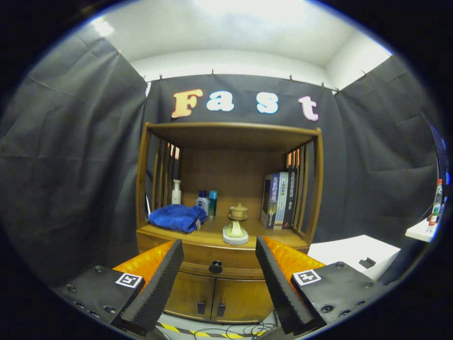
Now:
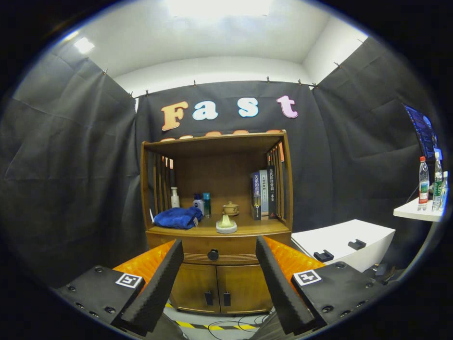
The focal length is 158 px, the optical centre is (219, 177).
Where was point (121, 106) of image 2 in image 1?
[131, 88]
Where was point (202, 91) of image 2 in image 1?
[219, 81]
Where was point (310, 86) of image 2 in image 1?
[333, 91]
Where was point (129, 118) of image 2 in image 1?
[138, 101]
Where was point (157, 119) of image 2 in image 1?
[167, 105]
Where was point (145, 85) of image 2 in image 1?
[160, 70]
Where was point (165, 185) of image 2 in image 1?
[167, 177]
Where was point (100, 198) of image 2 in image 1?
[93, 184]
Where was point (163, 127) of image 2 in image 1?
[173, 114]
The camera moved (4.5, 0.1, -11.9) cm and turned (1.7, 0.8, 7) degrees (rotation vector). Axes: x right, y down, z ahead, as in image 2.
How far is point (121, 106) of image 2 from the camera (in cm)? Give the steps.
In image 1: (131, 88)
Lens distortion: too large to triangulate
Depth: about 127.0 cm
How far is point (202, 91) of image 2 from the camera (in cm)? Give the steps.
In image 1: (219, 81)
Lens distortion: too large to triangulate
Depth: about 150.7 cm
